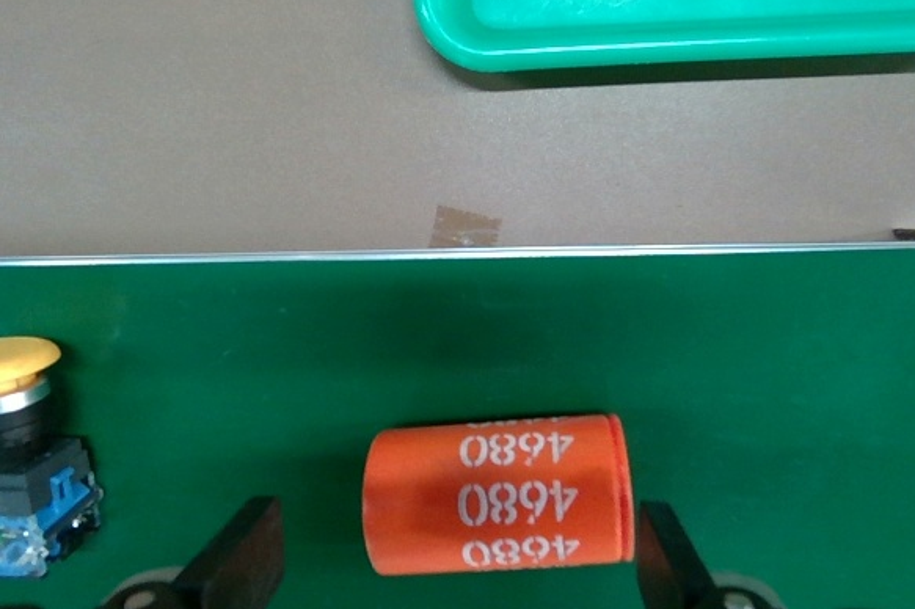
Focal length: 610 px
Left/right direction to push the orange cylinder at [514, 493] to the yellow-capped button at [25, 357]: left.
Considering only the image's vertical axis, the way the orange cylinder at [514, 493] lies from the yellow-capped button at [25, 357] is down.
